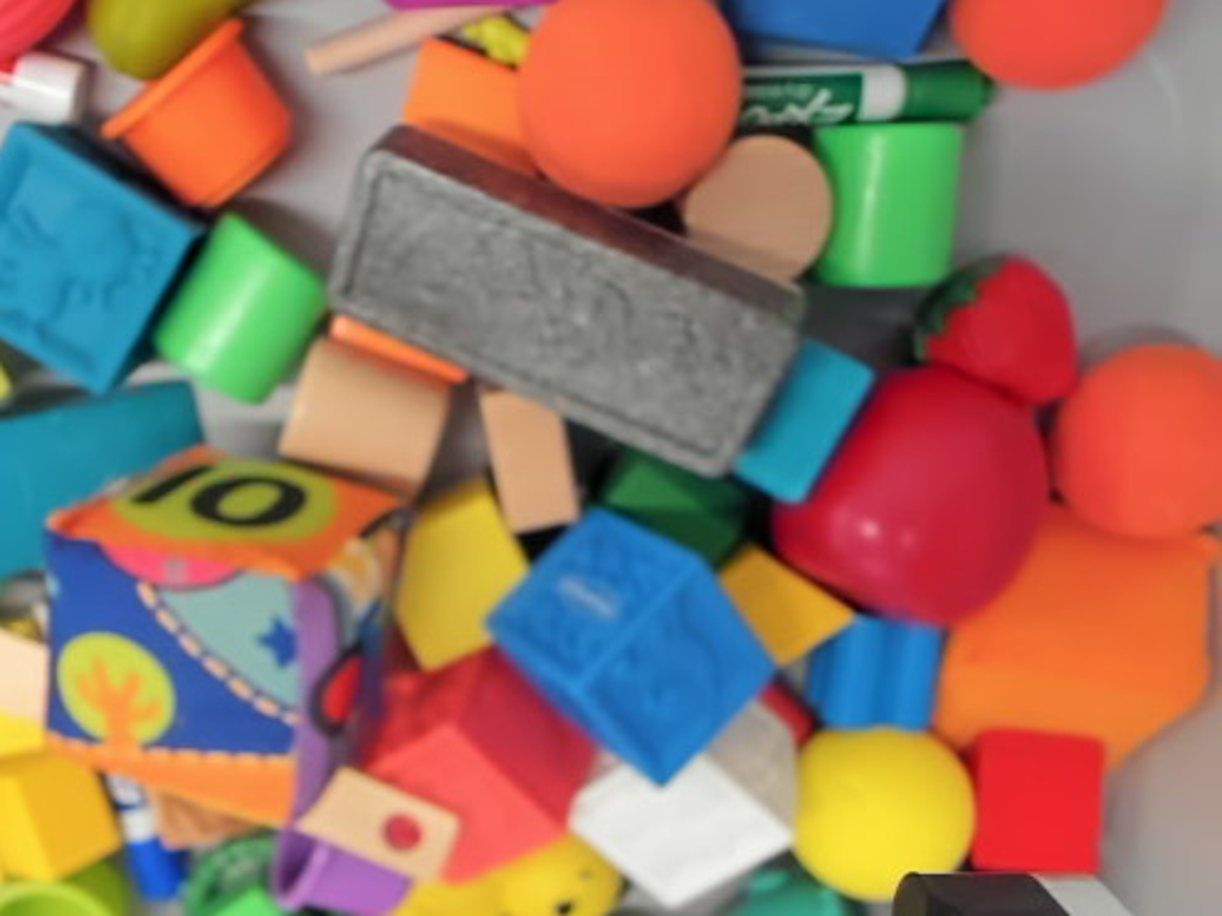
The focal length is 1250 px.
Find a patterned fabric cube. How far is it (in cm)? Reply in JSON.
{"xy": [223, 625], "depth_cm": 32.4}
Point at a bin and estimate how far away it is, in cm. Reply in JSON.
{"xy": [1176, 201], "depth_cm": 40.7}
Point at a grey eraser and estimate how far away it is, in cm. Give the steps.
Position in the image: (569, 292)
Endpoints: (349, 209), (775, 393)
Size in the image = sqrt((775 - 349)^2 + (393 - 209)^2) = 464 px
Actual size: about 12.8 cm
Distance = focal length * actual size / size in the image = 1250 * 12.8 / 464 = 34.5 cm
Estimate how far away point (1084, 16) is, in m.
0.36
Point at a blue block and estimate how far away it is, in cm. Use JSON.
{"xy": [630, 640], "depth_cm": 35.4}
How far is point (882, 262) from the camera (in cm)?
37.8
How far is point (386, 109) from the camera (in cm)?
39.2
